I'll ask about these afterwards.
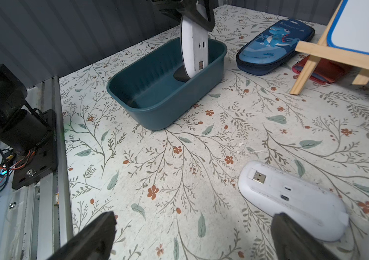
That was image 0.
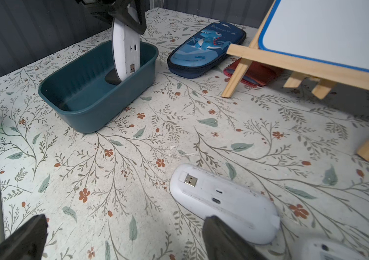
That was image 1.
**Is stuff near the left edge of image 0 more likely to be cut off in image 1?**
yes

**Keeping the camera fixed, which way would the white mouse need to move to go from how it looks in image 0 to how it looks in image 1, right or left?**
left

